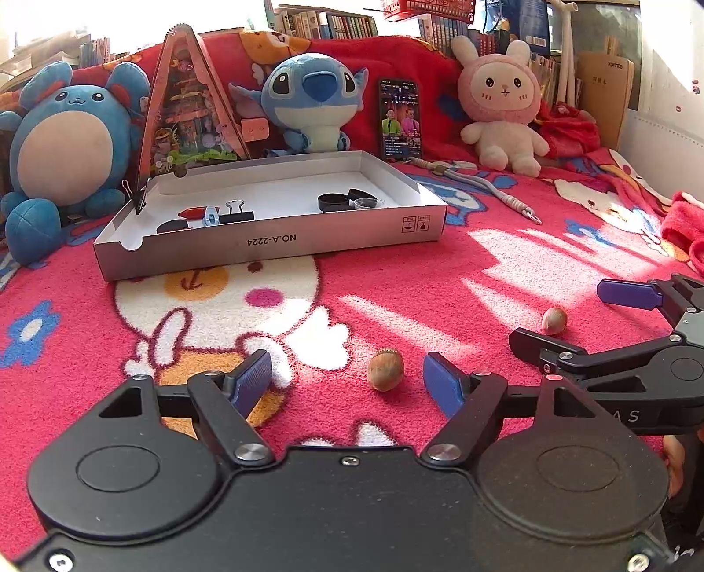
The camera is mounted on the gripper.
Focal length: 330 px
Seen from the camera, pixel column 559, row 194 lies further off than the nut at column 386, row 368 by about 287 mm.
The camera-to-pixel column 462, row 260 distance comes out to 262 mm.
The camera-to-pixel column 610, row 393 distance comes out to 93 mm.
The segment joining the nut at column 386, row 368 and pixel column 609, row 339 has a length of 166 mm.
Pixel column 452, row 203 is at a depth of 367 mm.
